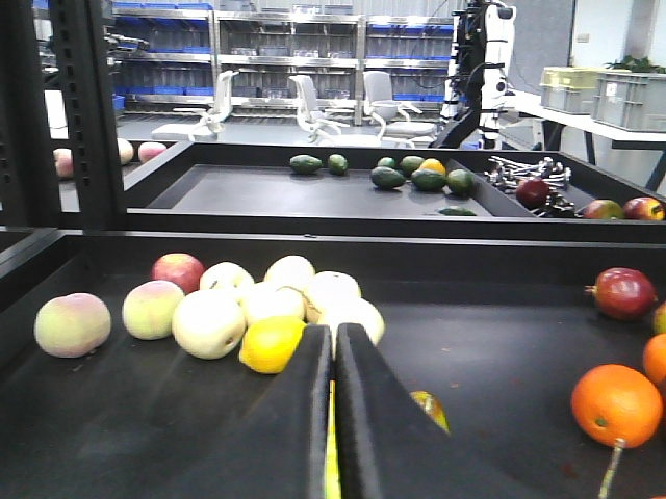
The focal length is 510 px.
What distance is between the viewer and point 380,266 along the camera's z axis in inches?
33.68

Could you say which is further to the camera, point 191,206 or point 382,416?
point 191,206

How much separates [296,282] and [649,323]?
0.52m

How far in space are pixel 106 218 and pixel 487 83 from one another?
6.213 ft

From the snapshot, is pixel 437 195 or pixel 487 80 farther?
pixel 487 80

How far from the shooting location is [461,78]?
2.49 meters

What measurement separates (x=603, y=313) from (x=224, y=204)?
0.82 m

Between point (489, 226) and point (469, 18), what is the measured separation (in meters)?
1.75

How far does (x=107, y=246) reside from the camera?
845mm

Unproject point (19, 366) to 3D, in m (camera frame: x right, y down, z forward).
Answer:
(-0.369, 0.157, 0.617)

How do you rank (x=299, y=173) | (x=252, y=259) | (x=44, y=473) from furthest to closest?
(x=299, y=173) → (x=252, y=259) → (x=44, y=473)

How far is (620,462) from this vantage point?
1.624 feet

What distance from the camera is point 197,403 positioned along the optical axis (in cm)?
56.1

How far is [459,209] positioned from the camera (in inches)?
42.23

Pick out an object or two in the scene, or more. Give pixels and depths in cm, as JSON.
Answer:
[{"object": "orange", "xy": [616, 403], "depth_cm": 49.0}, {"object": "black shelf post", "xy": [84, 104], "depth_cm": 79.9}]

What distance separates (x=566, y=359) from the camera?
66.1 centimetres

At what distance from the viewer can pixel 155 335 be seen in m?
0.67

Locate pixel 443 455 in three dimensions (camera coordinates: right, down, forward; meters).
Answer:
(0.015, 0.029, 0.068)
